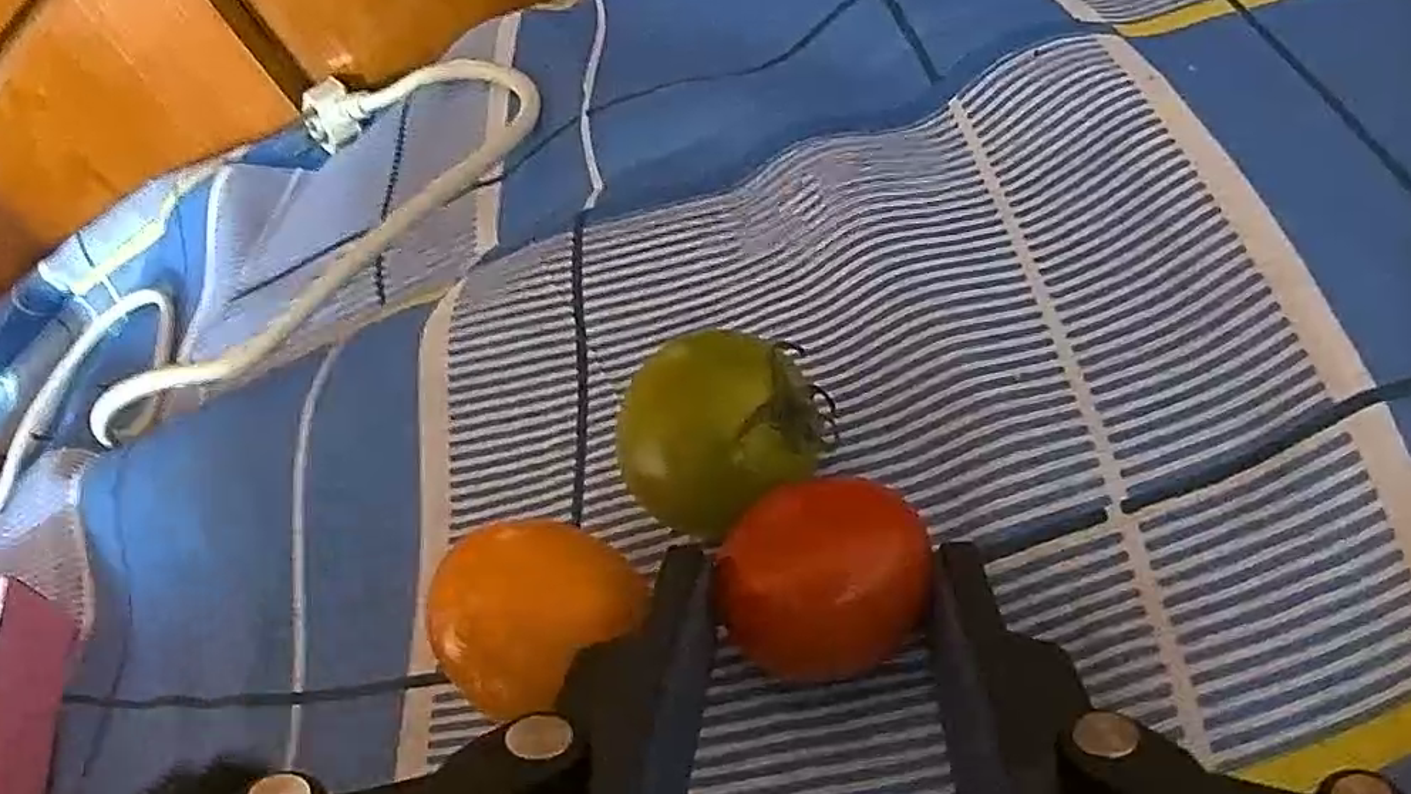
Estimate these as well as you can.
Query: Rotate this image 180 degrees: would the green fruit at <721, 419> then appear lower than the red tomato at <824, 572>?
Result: Yes.
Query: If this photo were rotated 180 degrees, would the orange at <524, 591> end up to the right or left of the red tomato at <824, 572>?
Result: Right.
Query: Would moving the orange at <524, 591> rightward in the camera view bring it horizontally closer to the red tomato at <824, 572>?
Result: Yes.
